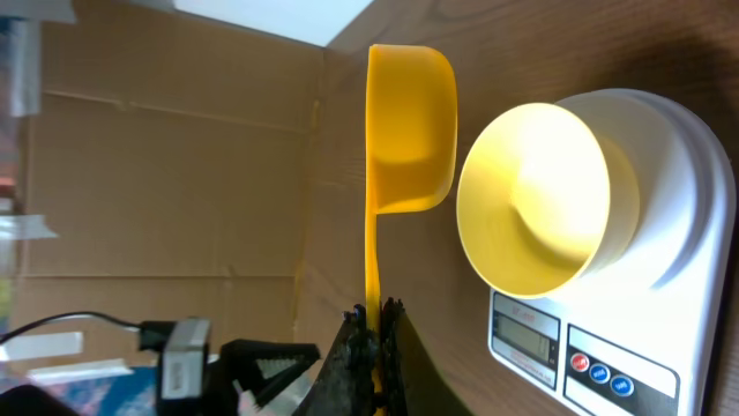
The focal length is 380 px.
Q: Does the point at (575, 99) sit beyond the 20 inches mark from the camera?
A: No.
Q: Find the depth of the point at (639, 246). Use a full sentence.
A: The camera is separated from the point at (639, 246) by 8.2 inches.
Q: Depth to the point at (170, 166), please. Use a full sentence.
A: The point at (170, 166) is at a depth of 33.7 inches.
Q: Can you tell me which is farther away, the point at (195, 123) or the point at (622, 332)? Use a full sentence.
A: Comparing the point at (622, 332) and the point at (195, 123), the more distant object is the point at (195, 123).
